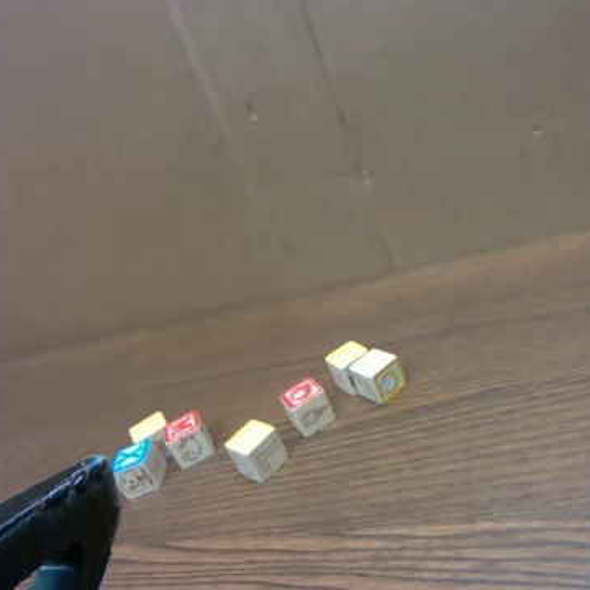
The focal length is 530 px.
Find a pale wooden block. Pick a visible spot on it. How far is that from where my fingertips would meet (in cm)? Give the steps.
Where the fingertips would meet: at (369, 488), depth ≈ 9.5 cm
Pale wooden block: at (256, 449), depth ≈ 38.8 cm
Forward = object depth - fingertip depth = 38.8 - 9.5 = 29.3 cm
Right of the fingertips ≈ -8.3 cm
Down from the fingertips ≈ 8.0 cm
Total distance = √(forward² + right² + down²) = √(29.3² + (-8.3)² + 8.0²) = 31.5 cm
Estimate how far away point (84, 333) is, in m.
0.836
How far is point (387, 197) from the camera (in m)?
0.620
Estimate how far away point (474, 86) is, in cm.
54.6
